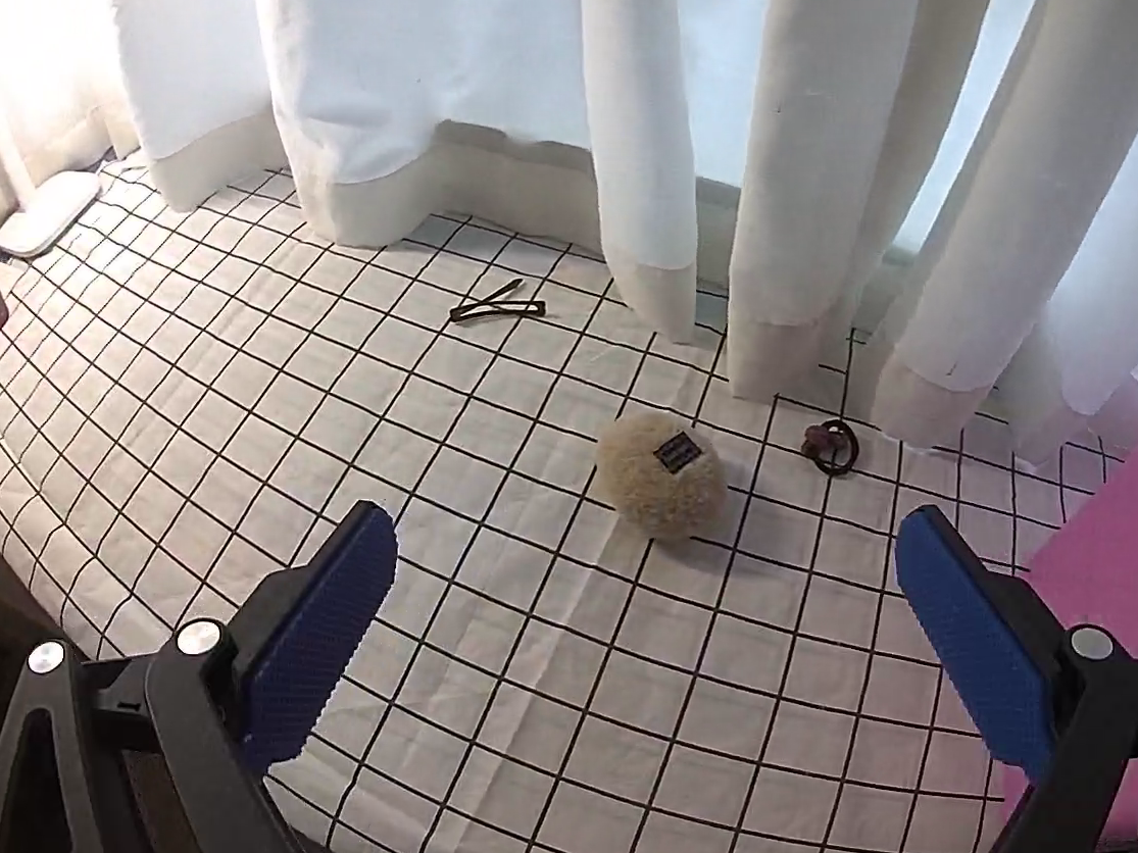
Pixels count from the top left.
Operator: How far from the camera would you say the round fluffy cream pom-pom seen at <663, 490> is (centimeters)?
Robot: 32.1 centimeters.
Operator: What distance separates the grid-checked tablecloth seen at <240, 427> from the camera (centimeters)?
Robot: 35.8 centimeters.
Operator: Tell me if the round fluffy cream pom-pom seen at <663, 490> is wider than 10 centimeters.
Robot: No.
